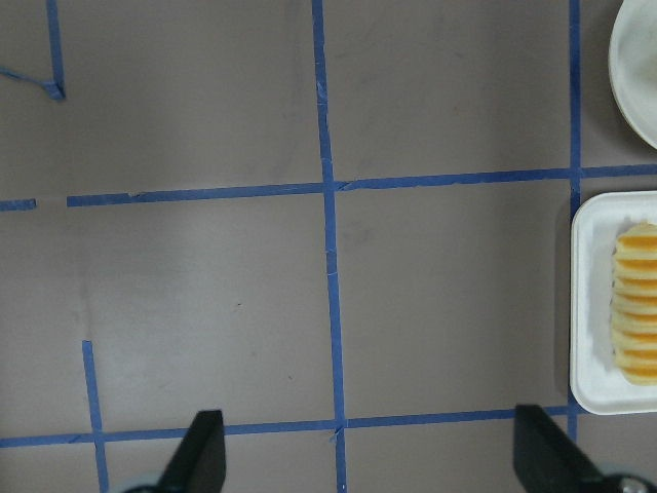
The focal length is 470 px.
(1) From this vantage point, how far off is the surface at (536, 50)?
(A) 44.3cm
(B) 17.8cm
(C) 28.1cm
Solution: (A)
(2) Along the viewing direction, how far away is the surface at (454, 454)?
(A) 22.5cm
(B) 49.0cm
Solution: (B)
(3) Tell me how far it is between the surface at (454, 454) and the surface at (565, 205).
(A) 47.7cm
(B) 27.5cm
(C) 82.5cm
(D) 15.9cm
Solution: (B)
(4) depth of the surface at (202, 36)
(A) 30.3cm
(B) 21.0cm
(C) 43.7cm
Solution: (C)
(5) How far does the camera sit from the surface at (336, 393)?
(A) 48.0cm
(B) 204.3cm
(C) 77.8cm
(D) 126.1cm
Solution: (A)
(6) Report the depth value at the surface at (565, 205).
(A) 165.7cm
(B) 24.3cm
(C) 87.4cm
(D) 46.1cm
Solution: (D)
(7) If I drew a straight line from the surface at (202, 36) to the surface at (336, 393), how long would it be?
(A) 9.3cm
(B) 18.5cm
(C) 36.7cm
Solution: (C)
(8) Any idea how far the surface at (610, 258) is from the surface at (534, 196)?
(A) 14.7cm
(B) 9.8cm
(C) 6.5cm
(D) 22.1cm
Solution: (B)
